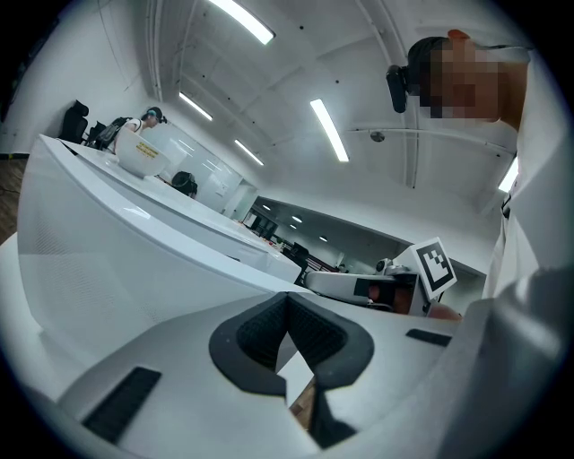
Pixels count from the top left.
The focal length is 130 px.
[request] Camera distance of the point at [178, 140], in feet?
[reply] 11.1 ft
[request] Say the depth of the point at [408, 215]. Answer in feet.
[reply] 7.6 ft
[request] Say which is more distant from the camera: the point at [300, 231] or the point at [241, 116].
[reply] the point at [300, 231]
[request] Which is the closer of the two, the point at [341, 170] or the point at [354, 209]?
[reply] the point at [354, 209]
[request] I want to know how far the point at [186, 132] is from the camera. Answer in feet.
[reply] 11.3 ft
